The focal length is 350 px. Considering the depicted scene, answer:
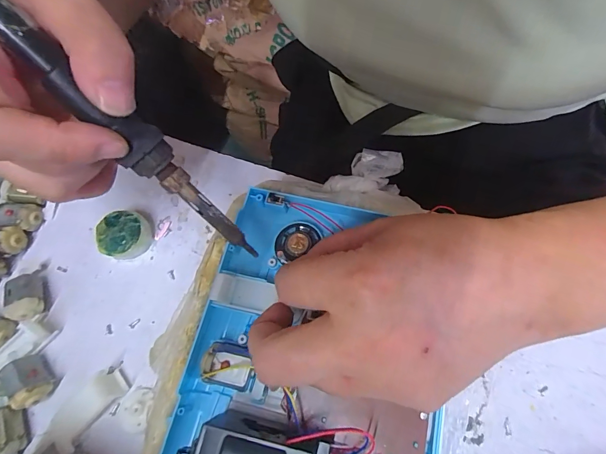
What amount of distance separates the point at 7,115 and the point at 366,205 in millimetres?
172

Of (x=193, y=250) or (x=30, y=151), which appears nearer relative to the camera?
(x=30, y=151)

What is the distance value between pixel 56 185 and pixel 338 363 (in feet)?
0.474

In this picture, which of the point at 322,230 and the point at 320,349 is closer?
the point at 320,349

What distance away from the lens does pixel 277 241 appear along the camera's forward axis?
0.721 feet

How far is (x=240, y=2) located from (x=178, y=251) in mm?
661

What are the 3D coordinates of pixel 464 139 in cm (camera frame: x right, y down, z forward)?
(14.6, -7.9, 30.2)

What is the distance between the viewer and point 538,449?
0.665ft

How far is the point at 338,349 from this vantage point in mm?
136

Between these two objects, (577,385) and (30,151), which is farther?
(577,385)

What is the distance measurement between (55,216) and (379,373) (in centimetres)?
26.9

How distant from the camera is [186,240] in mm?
267

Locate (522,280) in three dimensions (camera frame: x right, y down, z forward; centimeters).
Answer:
(9.1, 2.2, 14.0)

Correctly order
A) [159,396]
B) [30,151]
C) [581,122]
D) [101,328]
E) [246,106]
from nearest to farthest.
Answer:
[30,151] < [159,396] < [101,328] < [581,122] < [246,106]

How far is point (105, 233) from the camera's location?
0.258m

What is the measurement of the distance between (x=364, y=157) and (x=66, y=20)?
0.158 meters

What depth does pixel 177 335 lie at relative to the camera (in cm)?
20.5

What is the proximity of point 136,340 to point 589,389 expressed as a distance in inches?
11.29

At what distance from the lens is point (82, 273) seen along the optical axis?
268 millimetres

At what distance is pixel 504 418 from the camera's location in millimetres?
211

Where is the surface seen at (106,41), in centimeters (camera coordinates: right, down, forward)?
(-7.6, -7.3, 14.0)

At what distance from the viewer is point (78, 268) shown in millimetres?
269

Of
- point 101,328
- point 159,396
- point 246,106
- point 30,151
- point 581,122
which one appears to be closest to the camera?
point 30,151
